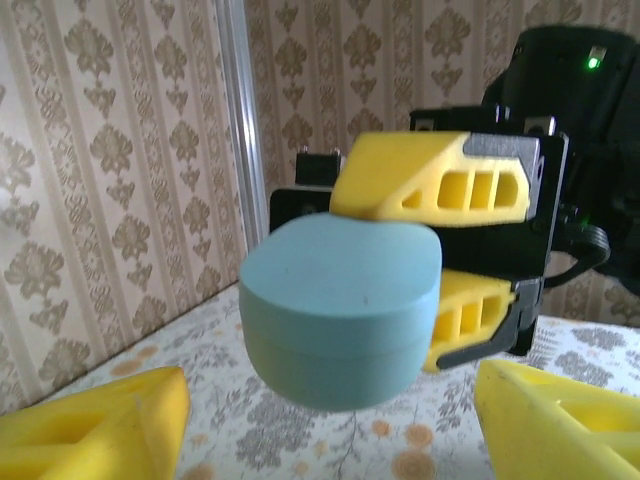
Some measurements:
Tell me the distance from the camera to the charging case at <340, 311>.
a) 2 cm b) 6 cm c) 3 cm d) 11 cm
b)
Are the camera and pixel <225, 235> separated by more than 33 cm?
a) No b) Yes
b)
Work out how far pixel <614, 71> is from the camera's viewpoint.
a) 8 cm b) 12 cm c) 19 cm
c)
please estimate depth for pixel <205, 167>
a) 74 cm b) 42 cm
a)
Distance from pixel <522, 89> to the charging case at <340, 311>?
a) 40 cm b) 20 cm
b)
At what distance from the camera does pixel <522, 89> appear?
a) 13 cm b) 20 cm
b)
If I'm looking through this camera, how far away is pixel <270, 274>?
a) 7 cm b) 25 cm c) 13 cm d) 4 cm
a)
